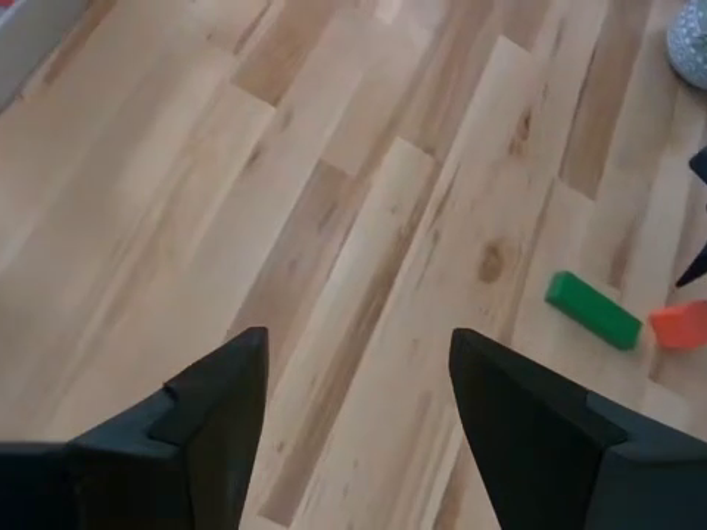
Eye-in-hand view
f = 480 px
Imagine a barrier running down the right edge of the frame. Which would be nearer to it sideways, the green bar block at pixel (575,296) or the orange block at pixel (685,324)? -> the orange block
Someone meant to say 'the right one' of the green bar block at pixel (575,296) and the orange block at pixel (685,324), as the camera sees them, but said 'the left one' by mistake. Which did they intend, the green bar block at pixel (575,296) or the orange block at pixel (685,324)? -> the orange block
